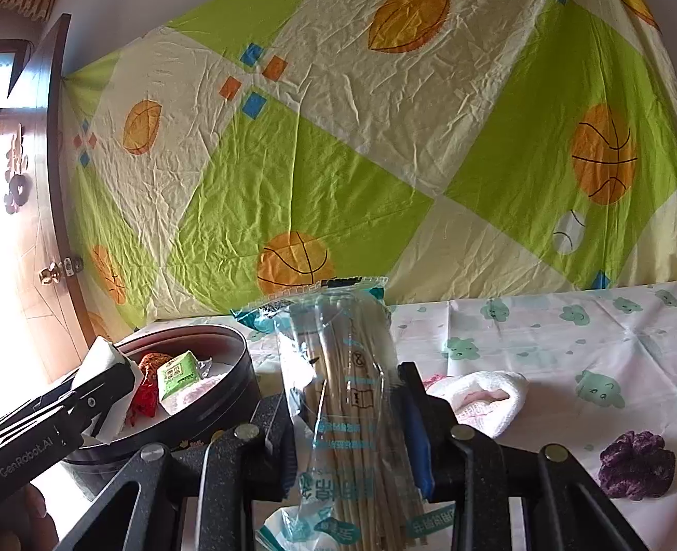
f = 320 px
Which of the point at (241, 132) and the point at (341, 67) is at the front, depth-wise?
Answer:
The point at (341, 67).
Let me know the depth of the point at (174, 57). Report lengths in m. No need to be exact.
Answer:
0.47 m.
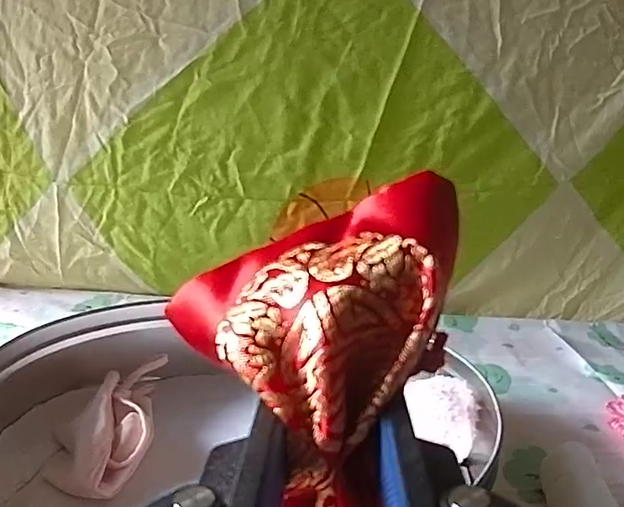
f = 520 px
Which of the point at (166, 337) and the point at (431, 163) is at the front, depth-wise?
Answer:
The point at (166, 337).
Let me know the depth of the point at (450, 161). Report lengths in m. No need to be exact.
Answer:
0.51 m.
